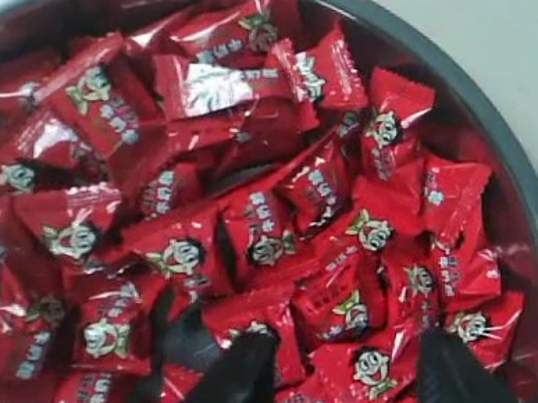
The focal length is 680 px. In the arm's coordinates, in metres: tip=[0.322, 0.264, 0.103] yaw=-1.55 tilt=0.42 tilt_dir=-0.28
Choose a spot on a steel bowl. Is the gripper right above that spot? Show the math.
Steel bowl: at (66, 0)
Going straight down, the gripper lands at: (300, 307)
Error right in the image ≈ -0.073 m
Error up in the image ≈ 0.093 m
Image right, in the arm's axes = (cos(yaw), sin(yaw)) = (cos(-1.55), sin(-1.55)) = (0.021, -1.000)
Image up, in the arm's axes = (-sin(yaw), cos(yaw)) = (1.000, 0.021)
Move = error right × image right + error up × image up = -0.073 × (0.021, -1.000) + 0.093 × (1.000, 0.021) = (0.091, 0.075) m
Target = tip + move = (0.322, 0.264) + (0.091, 0.075) = (0.413, 0.339) m
Distance to move = √(0.091² + 0.075²) = 0.118 m
Lined up (within 0.02 m)? 0.118 ≥ 0.02, so no
